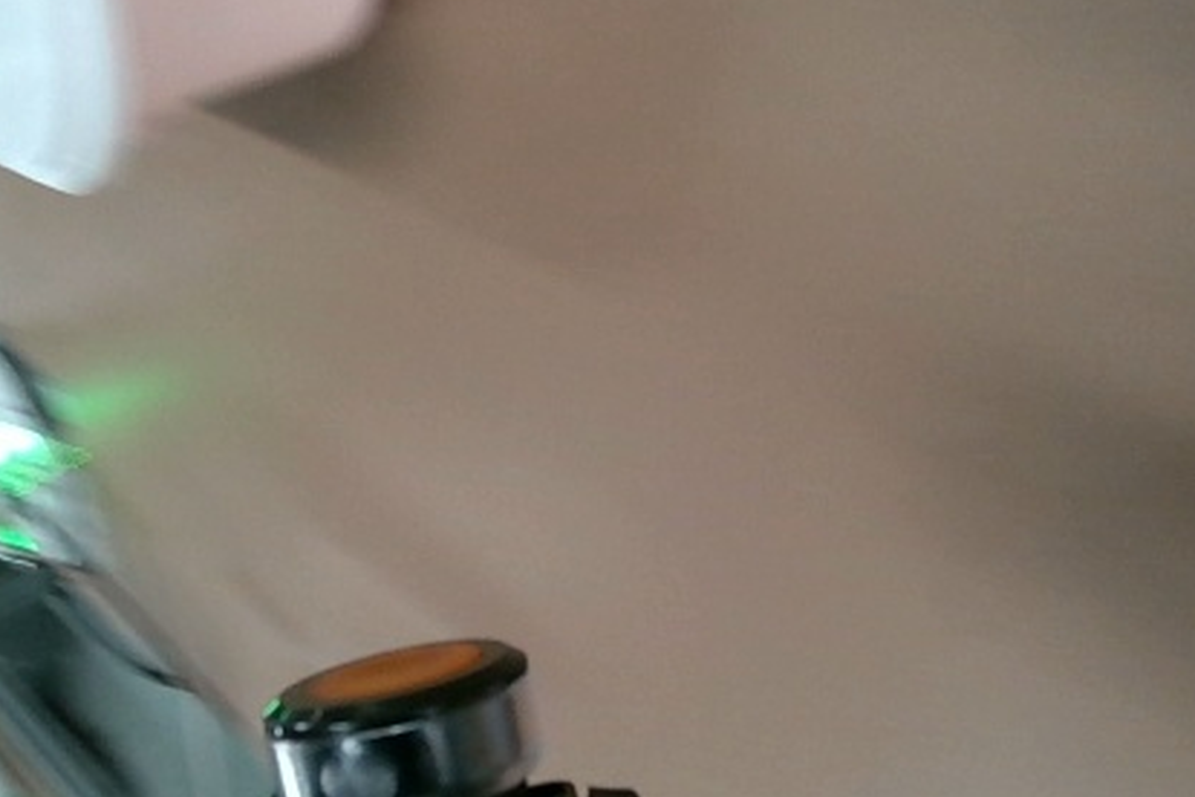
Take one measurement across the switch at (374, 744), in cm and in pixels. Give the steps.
Actual span ≈ 3.2 cm
Edges: (274, 765), (526, 714)
Span in pixels = √((526 - 274)² + (765 - 714)²) = 257 px
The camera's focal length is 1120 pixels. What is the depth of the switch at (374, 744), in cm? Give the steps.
Distance = focal length · actual span / span in pixels = 1120 · 3.2 / 257 = 13.9 cm
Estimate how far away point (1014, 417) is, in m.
0.339
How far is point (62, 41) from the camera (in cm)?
33.6
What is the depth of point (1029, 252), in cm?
31.6
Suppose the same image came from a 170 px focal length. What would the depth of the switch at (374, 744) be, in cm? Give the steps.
Distance = focal length · actual span / span in pixels = 170 · 3.2 / 257 = 2.1 cm
